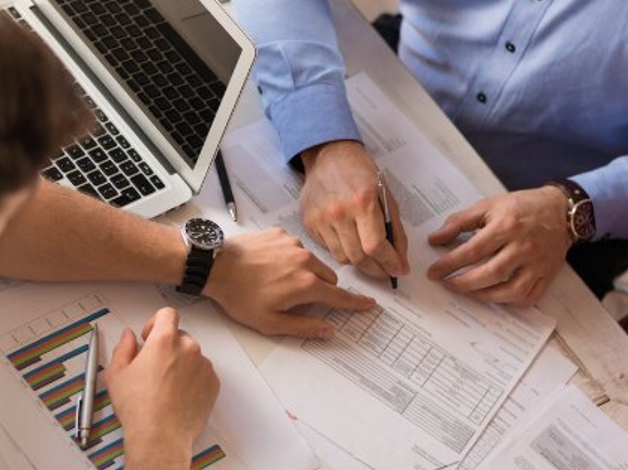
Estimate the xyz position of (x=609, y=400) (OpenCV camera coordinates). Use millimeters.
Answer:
(321, 180, 1445)

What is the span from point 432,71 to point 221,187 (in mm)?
472

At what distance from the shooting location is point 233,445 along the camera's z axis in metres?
1.33

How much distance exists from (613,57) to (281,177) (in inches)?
18.0

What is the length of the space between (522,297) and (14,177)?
705mm

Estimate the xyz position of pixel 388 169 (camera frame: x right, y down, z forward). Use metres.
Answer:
(0.09, -0.08, 1.58)

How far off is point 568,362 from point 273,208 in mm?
372

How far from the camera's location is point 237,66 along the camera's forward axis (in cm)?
135

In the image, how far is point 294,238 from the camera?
57.5 inches

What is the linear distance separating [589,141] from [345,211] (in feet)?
1.67

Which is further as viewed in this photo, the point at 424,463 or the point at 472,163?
the point at 472,163

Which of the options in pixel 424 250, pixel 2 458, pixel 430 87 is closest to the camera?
pixel 2 458

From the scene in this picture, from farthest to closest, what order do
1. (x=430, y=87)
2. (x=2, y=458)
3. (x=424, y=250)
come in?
(x=430, y=87), (x=424, y=250), (x=2, y=458)

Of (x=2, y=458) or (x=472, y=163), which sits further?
(x=472, y=163)

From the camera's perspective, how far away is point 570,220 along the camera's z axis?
160 centimetres

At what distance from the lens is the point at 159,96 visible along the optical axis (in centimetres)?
146

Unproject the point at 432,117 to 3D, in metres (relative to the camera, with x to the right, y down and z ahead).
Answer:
(0.15, -0.15, 1.64)

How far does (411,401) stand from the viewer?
1.39 meters

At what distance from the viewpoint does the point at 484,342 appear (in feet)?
4.78

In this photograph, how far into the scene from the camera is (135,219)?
140 centimetres

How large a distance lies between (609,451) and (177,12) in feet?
2.13

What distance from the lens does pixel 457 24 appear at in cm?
178

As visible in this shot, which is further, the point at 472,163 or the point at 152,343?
the point at 472,163
